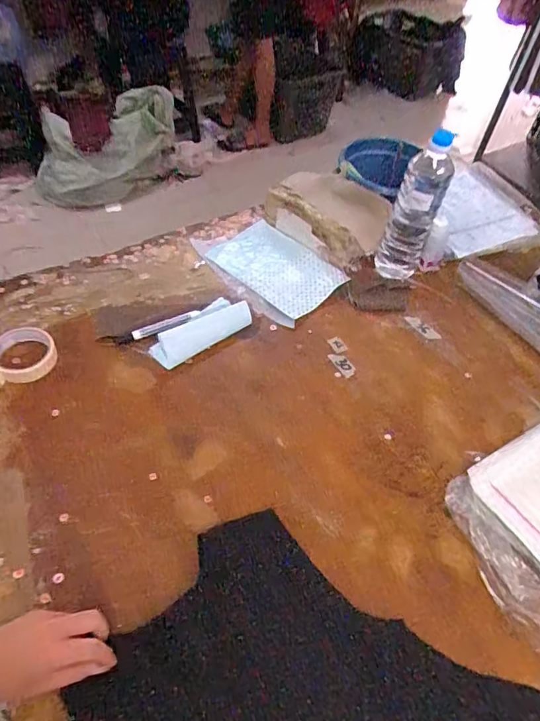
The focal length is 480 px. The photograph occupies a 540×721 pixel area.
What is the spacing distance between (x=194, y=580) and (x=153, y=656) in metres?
0.083

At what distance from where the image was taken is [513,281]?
2.878ft

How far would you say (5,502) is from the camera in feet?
1.948

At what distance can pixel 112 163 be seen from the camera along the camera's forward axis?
209.5cm

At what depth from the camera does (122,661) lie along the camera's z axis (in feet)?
1.658

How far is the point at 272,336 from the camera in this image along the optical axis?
79.4cm

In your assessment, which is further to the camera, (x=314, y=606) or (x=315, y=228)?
(x=315, y=228)

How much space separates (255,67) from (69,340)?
1956mm

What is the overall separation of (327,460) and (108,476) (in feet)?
0.974

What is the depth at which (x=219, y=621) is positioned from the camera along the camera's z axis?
0.536 meters

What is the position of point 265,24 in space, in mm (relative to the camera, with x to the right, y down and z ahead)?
(-17, -1343, 1917)

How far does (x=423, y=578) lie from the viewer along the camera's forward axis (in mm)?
575

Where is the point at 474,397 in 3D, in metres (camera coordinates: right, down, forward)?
(0.325, 0.058, 0.763)

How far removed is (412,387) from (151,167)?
1.935 metres

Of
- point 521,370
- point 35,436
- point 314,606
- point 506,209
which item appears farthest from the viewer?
point 506,209

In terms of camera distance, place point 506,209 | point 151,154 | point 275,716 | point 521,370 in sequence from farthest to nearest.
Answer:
point 151,154
point 506,209
point 521,370
point 275,716

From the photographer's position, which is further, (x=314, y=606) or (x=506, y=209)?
(x=506, y=209)

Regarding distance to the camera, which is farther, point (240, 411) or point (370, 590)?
point (240, 411)

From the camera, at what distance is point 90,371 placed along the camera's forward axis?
725 millimetres

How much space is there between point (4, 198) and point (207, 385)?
1720mm

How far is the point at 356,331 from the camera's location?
2.679ft

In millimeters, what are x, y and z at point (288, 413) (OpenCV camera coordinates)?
(28, 79, 707)

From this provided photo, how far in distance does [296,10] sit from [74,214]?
4.184ft
